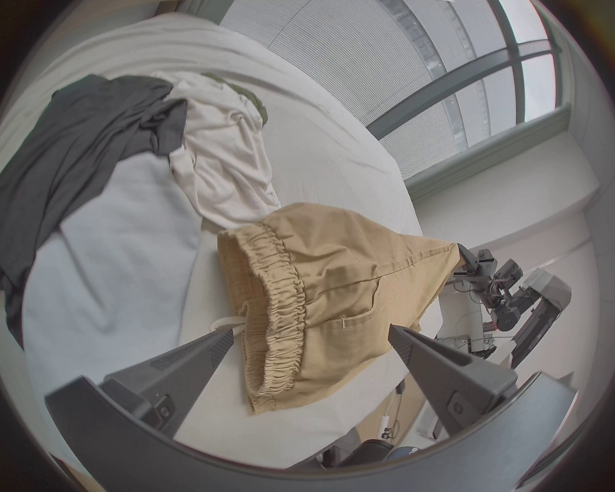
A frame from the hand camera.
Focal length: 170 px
(1) Work out how far the surface at (259, 392) is from the camera's viewpoint.
Solution: 9.9 cm
(2) Is it more than 8 cm from the camera to the surface at (179, 235)? True or false?
Solution: True
(3) Depth comparison between the surface at (307, 216) and the surface at (304, 97): which is farther?
Solution: The surface at (304, 97)
